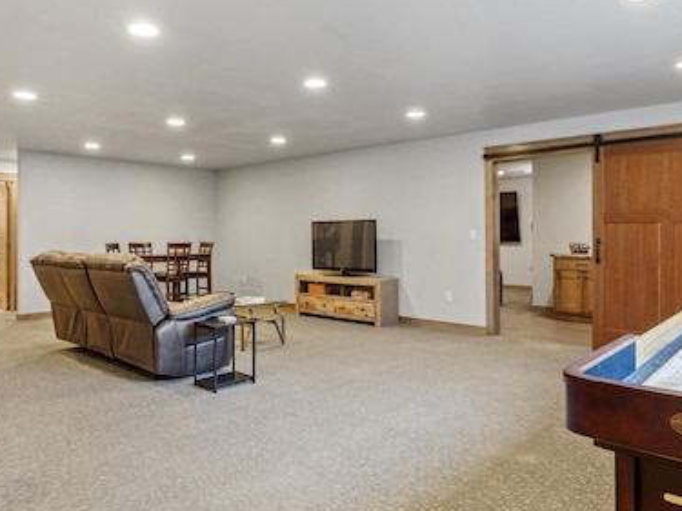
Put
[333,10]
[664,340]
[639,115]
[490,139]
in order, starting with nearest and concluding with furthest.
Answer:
[664,340]
[333,10]
[639,115]
[490,139]

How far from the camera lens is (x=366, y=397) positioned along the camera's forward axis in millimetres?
4138

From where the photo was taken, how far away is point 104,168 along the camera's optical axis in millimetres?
8619

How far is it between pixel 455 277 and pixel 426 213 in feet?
3.02

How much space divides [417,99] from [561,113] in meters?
1.73

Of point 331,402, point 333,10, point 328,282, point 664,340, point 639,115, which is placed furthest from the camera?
point 328,282

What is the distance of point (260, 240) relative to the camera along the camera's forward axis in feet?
31.3

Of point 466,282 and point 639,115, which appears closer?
point 639,115

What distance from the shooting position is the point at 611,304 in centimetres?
572

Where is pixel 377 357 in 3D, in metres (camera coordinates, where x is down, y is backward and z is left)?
(0.99, -5.48, -0.35)

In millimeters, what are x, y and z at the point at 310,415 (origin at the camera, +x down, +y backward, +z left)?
(1052, -3703, 208)

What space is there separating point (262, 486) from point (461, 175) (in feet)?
16.7

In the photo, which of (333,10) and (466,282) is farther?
(466,282)

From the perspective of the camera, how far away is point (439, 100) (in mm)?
5174

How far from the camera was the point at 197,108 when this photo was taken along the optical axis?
5.30 m

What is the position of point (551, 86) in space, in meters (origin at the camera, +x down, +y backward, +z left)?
(-1.44, -4.69, -1.78)

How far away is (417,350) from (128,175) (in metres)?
5.76

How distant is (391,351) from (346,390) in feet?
4.92

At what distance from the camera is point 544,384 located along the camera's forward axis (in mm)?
4539

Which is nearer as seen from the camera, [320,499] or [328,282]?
[320,499]

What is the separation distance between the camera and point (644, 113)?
5504mm

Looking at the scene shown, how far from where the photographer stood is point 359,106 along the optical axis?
17.6 feet

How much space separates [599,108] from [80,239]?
7.25 m
